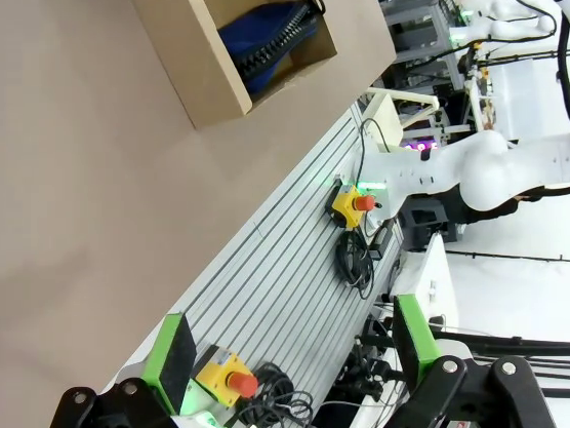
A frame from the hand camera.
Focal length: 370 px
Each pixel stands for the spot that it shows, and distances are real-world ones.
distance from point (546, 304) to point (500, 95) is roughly 1.59 m
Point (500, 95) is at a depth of 2.26 m.
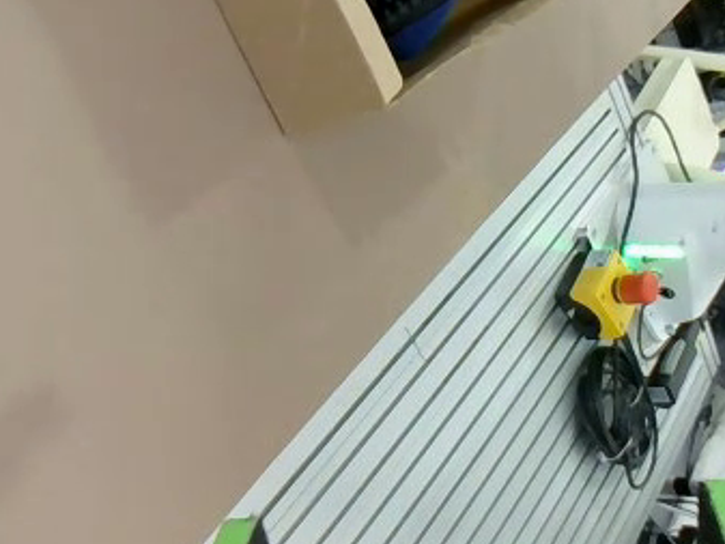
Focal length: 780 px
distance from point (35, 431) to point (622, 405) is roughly 0.74 m
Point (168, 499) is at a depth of 0.38 m.
